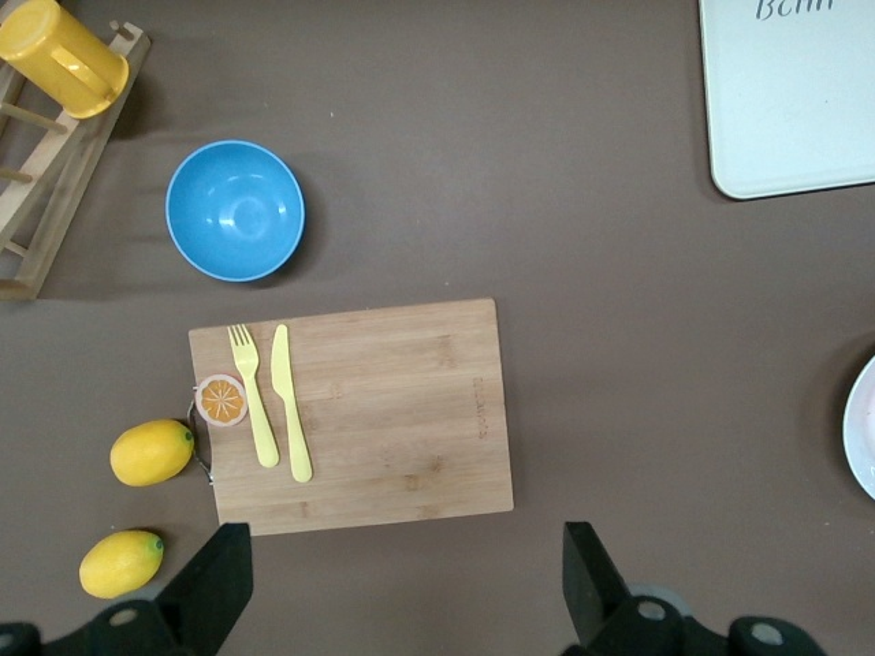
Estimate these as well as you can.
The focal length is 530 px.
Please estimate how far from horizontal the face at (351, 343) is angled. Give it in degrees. 1
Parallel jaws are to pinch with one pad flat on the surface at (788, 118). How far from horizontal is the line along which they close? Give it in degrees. 89
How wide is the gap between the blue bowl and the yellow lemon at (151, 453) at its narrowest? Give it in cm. 15.9
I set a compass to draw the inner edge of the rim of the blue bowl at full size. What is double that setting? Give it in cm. 12.4
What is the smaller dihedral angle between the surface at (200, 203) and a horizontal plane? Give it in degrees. 47
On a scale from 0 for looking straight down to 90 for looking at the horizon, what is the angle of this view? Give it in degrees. 5
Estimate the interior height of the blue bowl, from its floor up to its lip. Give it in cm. 4.0
